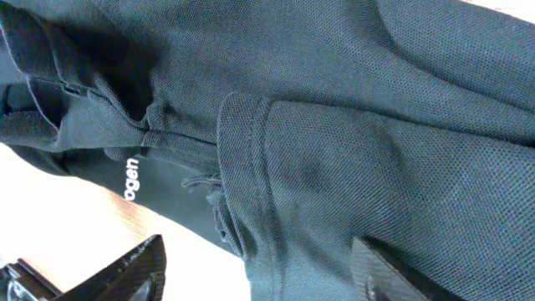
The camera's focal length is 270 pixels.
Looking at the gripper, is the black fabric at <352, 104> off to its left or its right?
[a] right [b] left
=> a
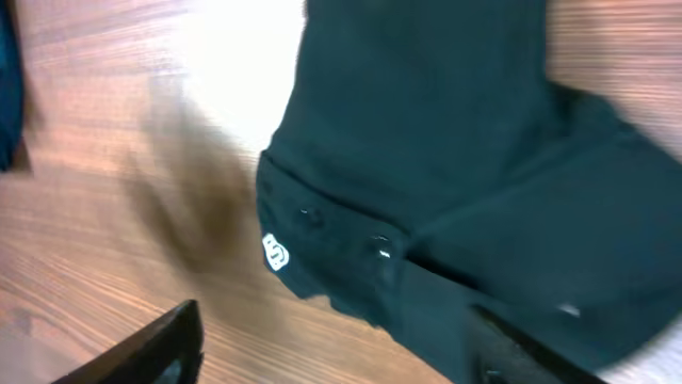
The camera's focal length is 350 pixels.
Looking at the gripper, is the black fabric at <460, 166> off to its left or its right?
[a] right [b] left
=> a
